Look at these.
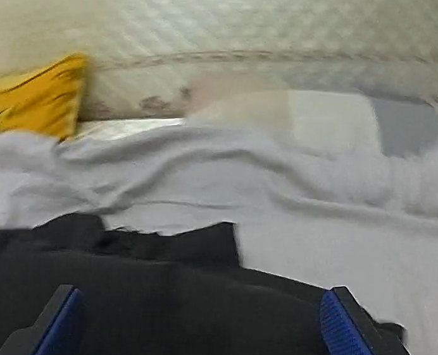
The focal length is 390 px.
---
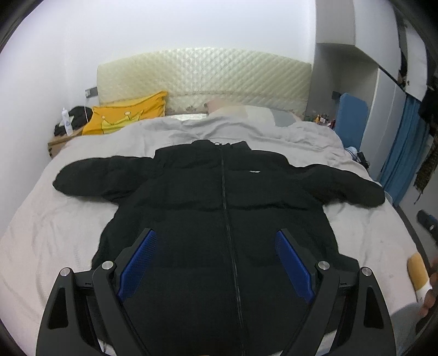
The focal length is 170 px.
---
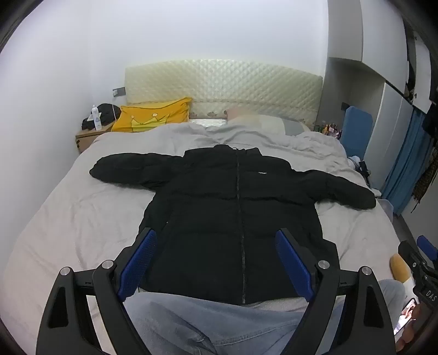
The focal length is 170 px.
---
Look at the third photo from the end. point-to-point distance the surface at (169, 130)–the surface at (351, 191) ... 29.5 cm
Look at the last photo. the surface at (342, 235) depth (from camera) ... 45.2 cm
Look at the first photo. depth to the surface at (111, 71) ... 104.0 cm
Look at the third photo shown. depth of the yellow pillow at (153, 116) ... 115.2 cm
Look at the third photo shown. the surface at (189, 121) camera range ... 127.2 cm
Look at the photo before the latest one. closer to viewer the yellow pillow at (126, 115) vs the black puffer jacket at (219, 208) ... the black puffer jacket
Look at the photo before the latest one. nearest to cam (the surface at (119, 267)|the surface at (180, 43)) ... the surface at (119, 267)
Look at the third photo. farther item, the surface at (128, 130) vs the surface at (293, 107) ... the surface at (293, 107)
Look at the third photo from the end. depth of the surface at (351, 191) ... 53.8 cm
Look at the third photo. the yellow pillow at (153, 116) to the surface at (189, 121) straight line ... 28.6 cm
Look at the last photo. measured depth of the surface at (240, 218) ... 47.2 cm
